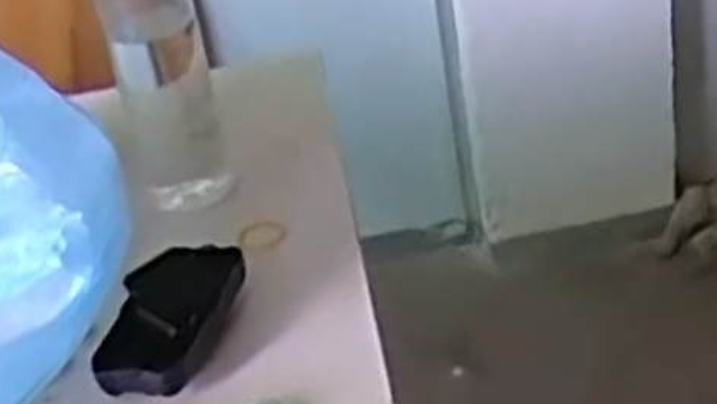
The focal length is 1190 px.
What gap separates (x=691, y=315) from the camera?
1713 millimetres

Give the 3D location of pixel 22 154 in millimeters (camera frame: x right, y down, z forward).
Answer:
(-144, -21, 534)

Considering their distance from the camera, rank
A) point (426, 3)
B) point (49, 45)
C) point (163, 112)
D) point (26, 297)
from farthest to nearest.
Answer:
1. point (426, 3)
2. point (49, 45)
3. point (163, 112)
4. point (26, 297)

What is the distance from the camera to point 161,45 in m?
0.727

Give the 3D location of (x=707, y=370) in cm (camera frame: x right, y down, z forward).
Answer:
(50.4, 24.6, 170.2)

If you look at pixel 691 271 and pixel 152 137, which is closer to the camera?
pixel 152 137

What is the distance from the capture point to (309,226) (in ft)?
2.666

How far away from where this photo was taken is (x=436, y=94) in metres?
2.048

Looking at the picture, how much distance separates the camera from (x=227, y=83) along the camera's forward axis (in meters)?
0.806

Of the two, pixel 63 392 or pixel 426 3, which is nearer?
pixel 63 392

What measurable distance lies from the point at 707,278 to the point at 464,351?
378 millimetres

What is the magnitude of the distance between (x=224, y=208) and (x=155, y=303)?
0.473 ft

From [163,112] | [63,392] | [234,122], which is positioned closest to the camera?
[63,392]

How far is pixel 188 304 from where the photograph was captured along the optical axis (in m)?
0.660

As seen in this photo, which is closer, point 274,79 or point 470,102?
point 274,79

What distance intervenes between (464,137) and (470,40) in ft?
0.843

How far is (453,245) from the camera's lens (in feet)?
6.050

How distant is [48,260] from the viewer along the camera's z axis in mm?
532

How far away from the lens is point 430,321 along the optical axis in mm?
1652

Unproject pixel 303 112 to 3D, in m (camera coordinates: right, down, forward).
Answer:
(-0.038, -0.062, 0.830)

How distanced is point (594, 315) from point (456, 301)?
211 mm

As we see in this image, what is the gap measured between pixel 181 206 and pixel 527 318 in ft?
3.233

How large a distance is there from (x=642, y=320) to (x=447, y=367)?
0.986 ft
